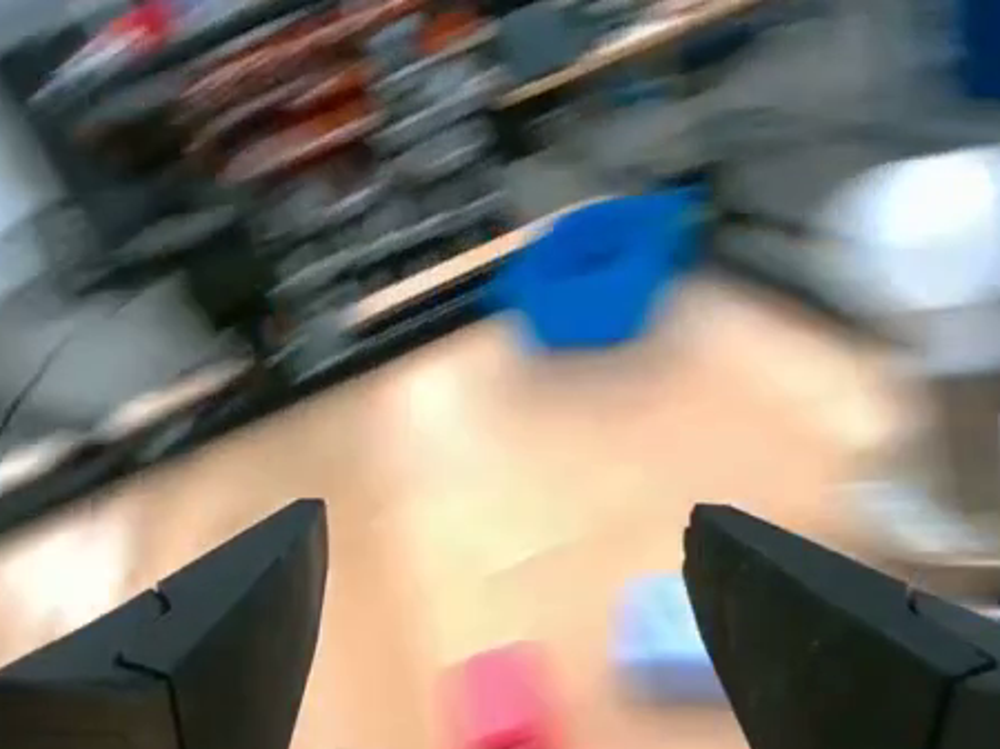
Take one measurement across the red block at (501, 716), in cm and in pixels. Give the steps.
Real span ≈ 3.7 cm
Edges: (457, 727), (555, 705)
Apparent span = √((555 − 457)² + (727 − 705)²) = 100 px
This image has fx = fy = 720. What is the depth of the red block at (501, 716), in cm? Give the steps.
Distance from the camera = focal length × real span / apparent span = 720 × 3.7 / 100 = 26.6 cm
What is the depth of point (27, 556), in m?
0.589
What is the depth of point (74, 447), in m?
0.692
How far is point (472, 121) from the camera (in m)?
2.043
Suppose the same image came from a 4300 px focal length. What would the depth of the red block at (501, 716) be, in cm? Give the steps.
Distance from the camera = focal length × real span / apparent span = 4300 × 3.7 / 100 = 159.1 cm
